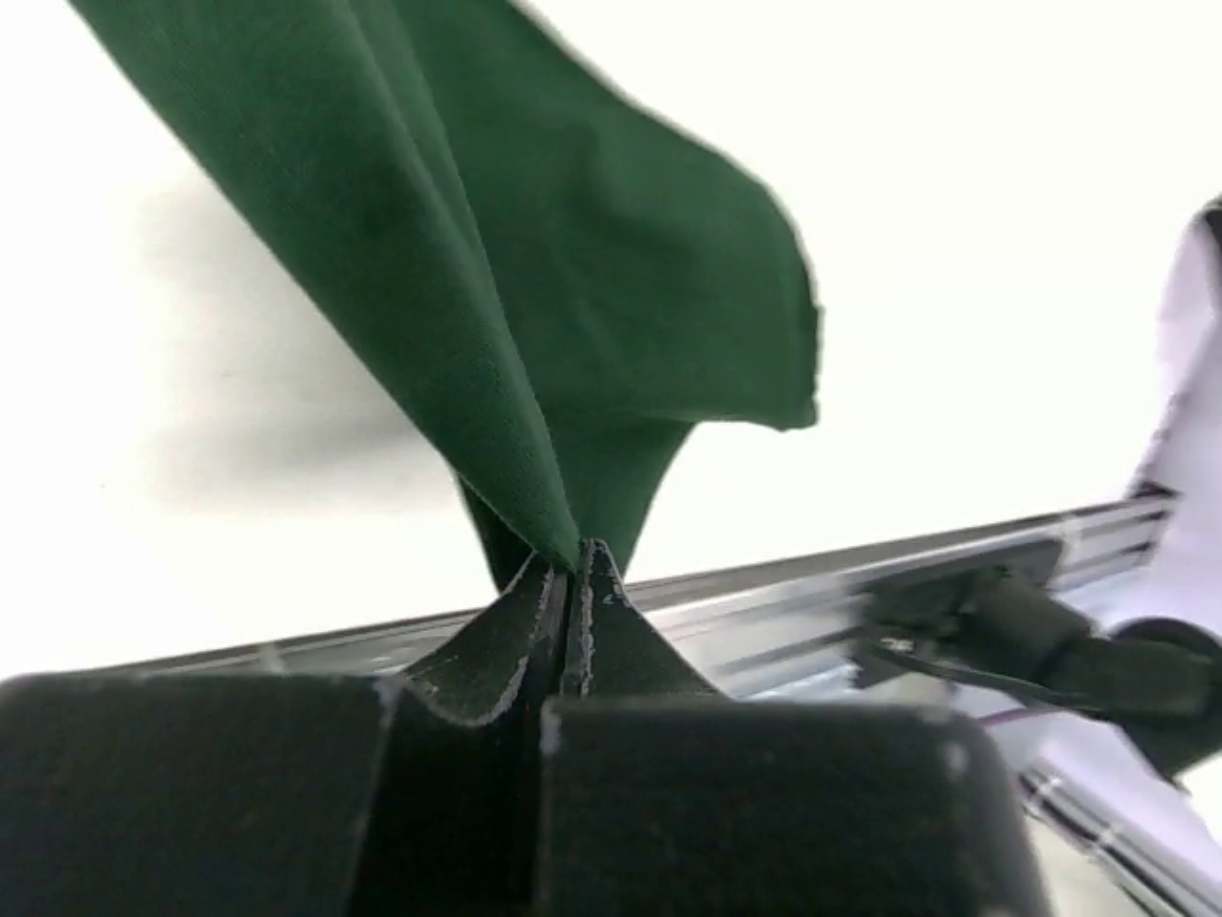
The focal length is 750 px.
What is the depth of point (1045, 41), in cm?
29.7
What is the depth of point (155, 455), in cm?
18.3
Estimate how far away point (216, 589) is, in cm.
20.6
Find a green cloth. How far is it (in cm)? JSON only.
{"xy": [558, 277], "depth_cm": 22.0}
